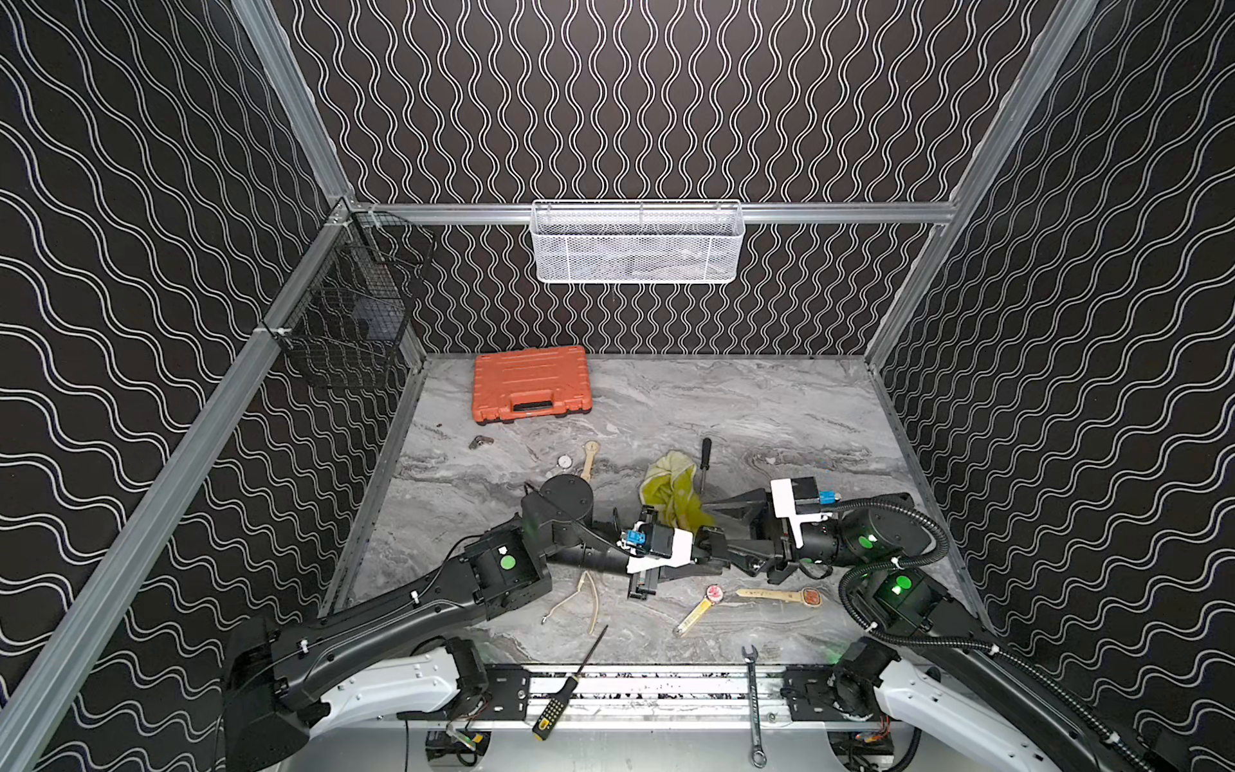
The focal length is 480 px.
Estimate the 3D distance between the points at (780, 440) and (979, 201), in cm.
59.0
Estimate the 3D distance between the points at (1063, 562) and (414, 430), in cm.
120.3
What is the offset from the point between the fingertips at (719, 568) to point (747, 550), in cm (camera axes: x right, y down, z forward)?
2.8, -2.5, -1.4
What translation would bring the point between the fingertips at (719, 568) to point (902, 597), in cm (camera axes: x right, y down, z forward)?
20.0, 2.6, -1.9
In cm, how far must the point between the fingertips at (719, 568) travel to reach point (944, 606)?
24.3
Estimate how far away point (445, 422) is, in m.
1.105
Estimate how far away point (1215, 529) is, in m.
0.526
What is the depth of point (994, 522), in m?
0.866
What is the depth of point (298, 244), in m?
0.825
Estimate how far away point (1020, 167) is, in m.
0.822
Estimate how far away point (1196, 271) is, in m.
0.558
